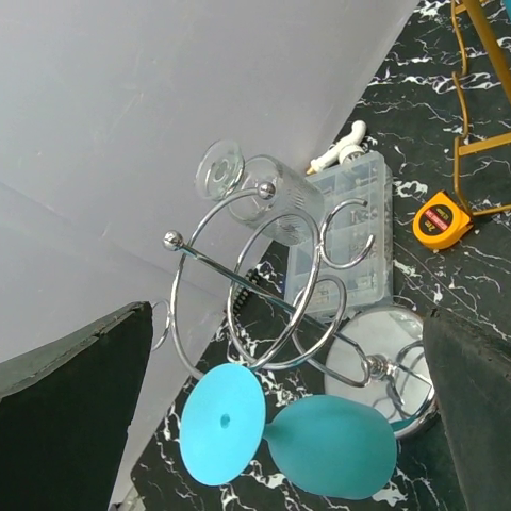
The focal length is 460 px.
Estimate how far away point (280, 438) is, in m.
0.331
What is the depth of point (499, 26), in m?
0.601
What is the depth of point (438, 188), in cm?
55.9
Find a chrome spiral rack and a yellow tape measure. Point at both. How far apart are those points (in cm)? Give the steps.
Chrome spiral rack: at (381, 378), depth ≈ 48.5 cm
Yellow tape measure: at (441, 218), depth ≈ 51.6 cm
Gap in the image plane ≈ 18.6 cm
Depth gap = 51.6 − 48.5 = 3.1 cm
Distance = √(gap in the image plane² + depth gap²) = √(18.6² + 3.1²) = 18.9 cm
